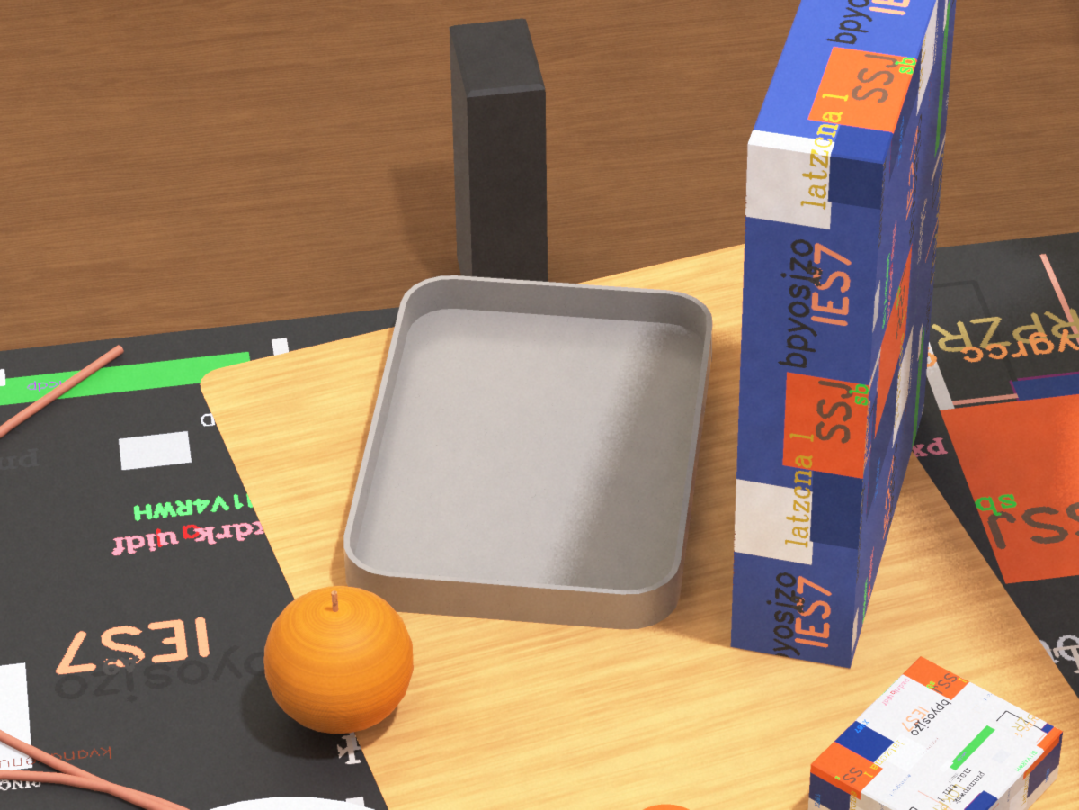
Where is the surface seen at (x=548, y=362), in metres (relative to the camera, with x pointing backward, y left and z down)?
(-1.696, -0.005, -0.021)

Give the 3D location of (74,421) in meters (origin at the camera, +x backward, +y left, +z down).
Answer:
(-1.672, 0.222, 0.008)

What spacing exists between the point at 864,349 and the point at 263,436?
0.36 metres

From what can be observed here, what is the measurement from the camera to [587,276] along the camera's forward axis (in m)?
3.25

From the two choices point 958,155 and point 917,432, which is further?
point 958,155

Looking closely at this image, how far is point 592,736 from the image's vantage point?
151.1cm

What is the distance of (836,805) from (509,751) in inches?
5.70

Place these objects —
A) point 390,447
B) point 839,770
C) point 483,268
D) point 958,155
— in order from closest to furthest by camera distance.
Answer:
point 839,770 < point 390,447 < point 483,268 < point 958,155

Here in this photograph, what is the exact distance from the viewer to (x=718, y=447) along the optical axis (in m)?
1.65

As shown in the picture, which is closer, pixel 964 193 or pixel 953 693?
pixel 953 693

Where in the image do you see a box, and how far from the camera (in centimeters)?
[835,314], 141.3 centimeters

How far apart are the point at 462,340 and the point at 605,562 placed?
0.564 feet

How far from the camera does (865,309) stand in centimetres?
140.7

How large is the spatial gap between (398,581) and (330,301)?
1.68 m

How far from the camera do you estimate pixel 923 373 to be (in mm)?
1644

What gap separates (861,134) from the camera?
137.2 centimetres

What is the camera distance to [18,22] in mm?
3573

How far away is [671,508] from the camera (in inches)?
63.60
